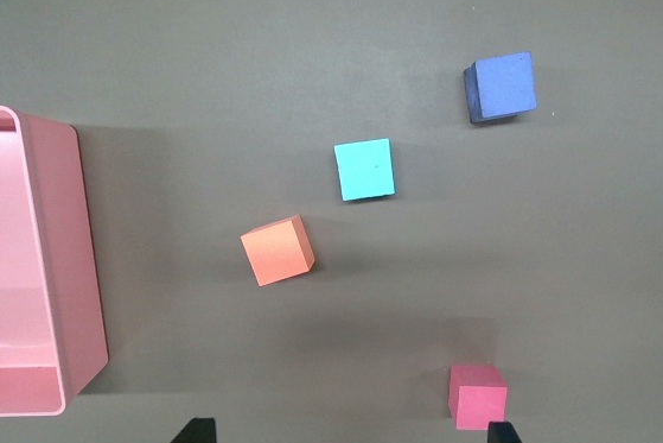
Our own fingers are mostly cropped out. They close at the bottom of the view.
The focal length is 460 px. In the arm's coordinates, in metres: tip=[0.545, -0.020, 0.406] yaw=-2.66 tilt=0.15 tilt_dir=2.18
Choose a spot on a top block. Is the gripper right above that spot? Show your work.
Top block: pixel (499, 84)
Going straight down, the gripper lands at: (368, 229)
Error right in the picture ≈ 0.142 m
Error up in the picture ≈ 0.161 m
Picture right, in the arm's axes = (cos(yaw), sin(yaw)) = (cos(-2.66), sin(-2.66)) = (-0.886, -0.463)
Picture up, in the arm's axes = (-sin(yaw), cos(yaw)) = (0.463, -0.886)
Move = error right × picture right + error up × picture up = 0.142 × (-0.886, -0.463) + 0.161 × (0.463, -0.886) = (-0.051, -0.208) m
New position = tip + move = (0.545, -0.020) + (-0.051, -0.208) = (0.494, -0.228) m
Distance to move = √((-0.051)² + (-0.208)²) = 0.214 m
Lined up (within 0.02 m)? 0.214 ≥ 0.02, so no
